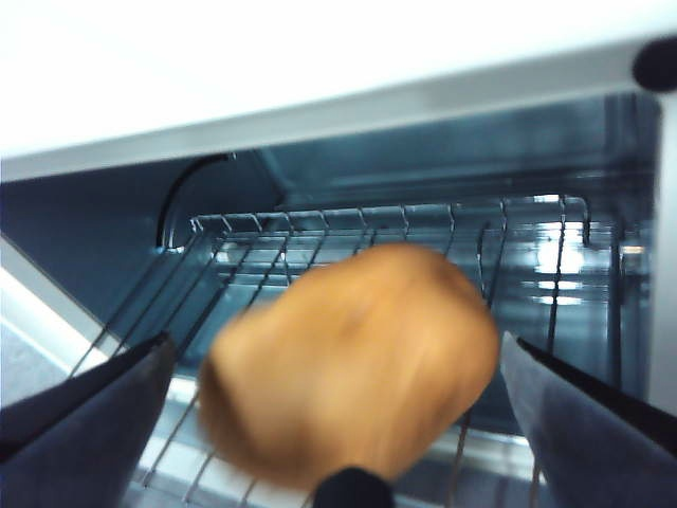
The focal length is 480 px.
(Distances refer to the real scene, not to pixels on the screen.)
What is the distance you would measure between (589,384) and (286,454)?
0.07 m

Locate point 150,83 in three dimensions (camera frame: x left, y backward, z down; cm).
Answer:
(3.7, -9.1, -3.2)

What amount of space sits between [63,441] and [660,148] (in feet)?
0.36

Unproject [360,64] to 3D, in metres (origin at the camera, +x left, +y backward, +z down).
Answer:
(-0.002, -0.073, -0.029)

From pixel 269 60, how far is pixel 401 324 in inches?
2.57

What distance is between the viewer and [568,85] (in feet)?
0.22

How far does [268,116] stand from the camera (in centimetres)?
8.7

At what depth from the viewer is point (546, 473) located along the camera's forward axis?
4.43 inches

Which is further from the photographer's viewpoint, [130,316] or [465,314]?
[130,316]

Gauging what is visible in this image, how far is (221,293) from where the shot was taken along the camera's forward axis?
1.033 ft

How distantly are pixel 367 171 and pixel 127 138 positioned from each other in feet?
0.82

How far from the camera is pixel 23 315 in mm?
234

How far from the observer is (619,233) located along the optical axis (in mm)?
249

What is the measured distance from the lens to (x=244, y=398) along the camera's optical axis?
11.1 centimetres

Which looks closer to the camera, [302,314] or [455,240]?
[302,314]

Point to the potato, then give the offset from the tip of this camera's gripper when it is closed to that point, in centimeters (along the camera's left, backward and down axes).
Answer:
[350,359], offset (-0.1, 2.3, -0.1)

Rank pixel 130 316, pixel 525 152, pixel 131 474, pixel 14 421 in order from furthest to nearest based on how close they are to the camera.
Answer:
pixel 525 152, pixel 130 316, pixel 131 474, pixel 14 421

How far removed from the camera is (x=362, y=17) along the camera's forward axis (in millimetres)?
67
